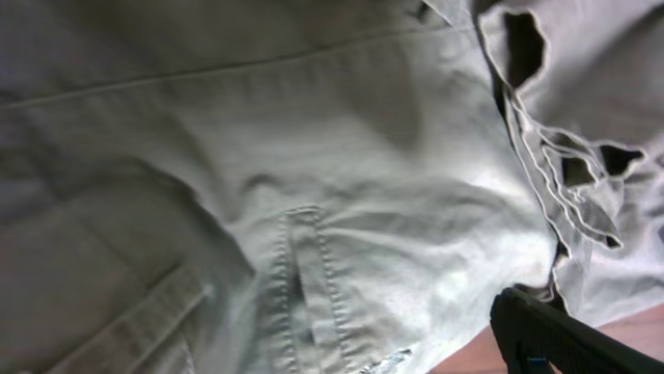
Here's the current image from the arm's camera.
Q: camera distance: the point at (x=457, y=68) less than the point at (x=16, y=32)? Reply YES or NO.
A: NO
Q: Tell me the distance between the point at (x=182, y=101) and the point at (x=423, y=252). (Unit: centimeters) Just the number.
A: 11.8
Q: Does the point at (x=423, y=252) lie beyond 7 cm of the camera? Reply YES or NO.
A: YES
Q: Is the point at (x=268, y=282) located more distant from the camera compared to the point at (x=182, y=101)? Reply YES or NO.
A: YES
Q: how far the point at (x=202, y=137) from the point at (x=16, y=32)
(Unit: centimeters) Just the number.
A: 6.0
